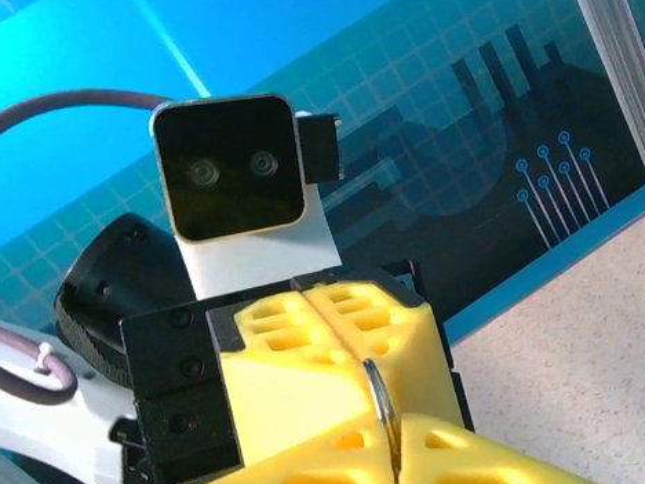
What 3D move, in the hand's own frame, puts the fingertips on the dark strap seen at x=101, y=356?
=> left: 0.130 m, down: 0.079 m, forward: 0.122 m
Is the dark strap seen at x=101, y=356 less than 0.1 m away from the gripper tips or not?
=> no
